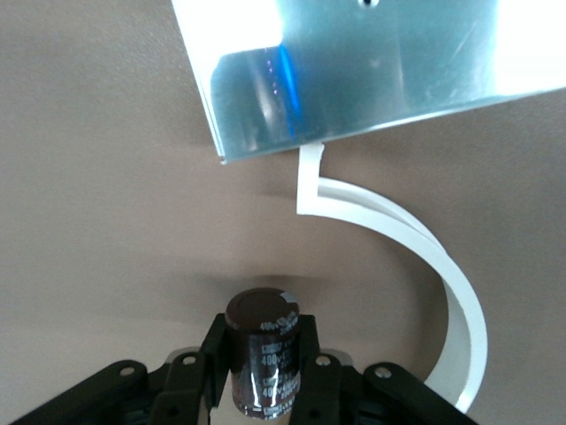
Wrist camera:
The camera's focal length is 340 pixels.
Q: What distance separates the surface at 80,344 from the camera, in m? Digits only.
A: 0.190
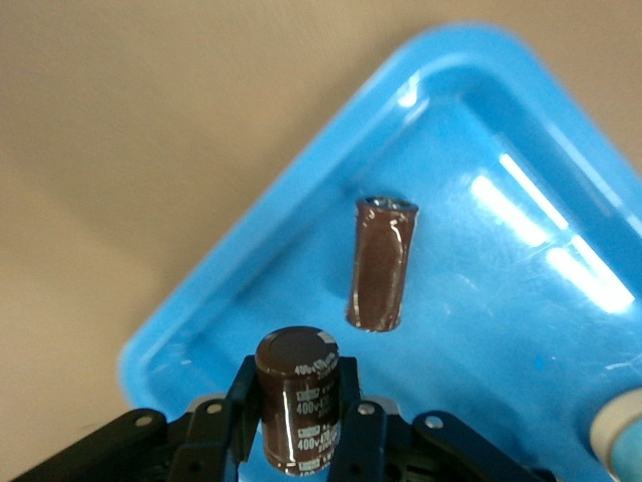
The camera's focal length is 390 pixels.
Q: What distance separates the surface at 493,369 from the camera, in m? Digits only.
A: 0.217
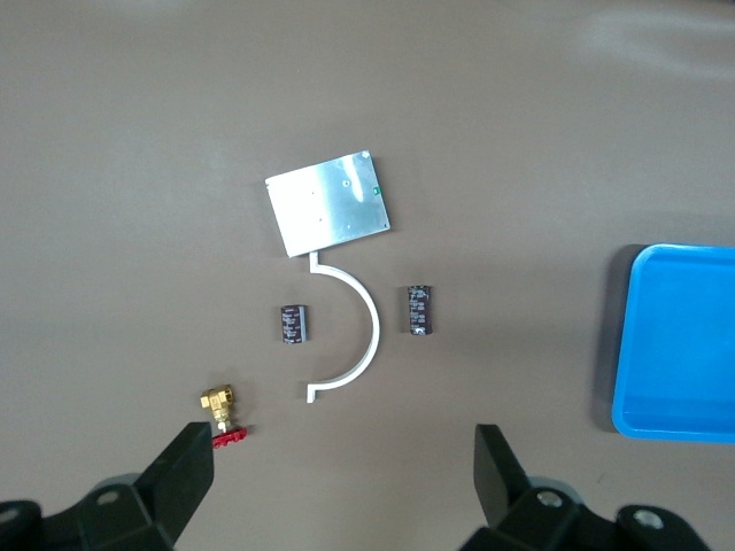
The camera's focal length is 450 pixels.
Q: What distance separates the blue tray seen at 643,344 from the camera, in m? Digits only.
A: 0.608
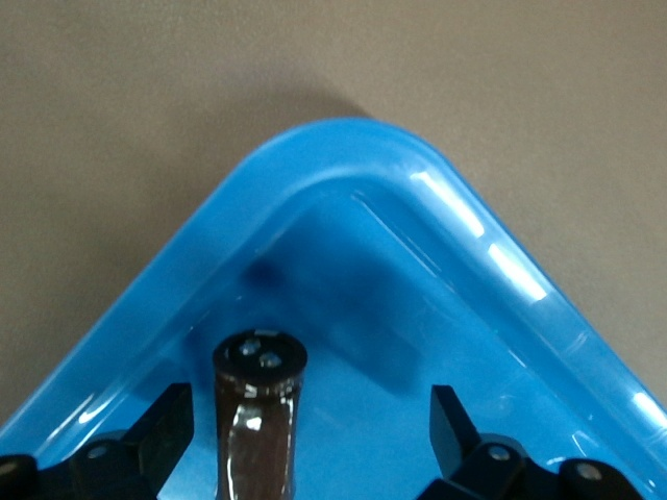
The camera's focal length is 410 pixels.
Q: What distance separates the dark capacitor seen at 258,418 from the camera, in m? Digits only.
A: 0.120
